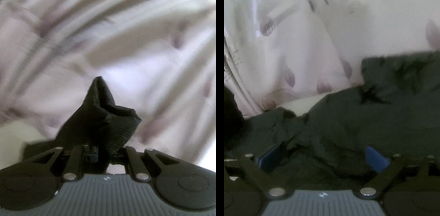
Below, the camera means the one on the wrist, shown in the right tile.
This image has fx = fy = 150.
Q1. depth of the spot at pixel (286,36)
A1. It's roughly 48.1 centimeters from the lens.

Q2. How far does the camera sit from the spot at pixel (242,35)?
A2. 47.4 centimeters.

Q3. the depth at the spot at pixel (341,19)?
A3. The camera is 35.1 centimeters from the spot at pixel (341,19).

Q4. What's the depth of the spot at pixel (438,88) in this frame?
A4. Depth: 25.3 centimeters.

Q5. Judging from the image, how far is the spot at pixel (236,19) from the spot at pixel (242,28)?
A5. 4.6 centimeters

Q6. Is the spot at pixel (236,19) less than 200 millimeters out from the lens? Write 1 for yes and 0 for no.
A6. 0

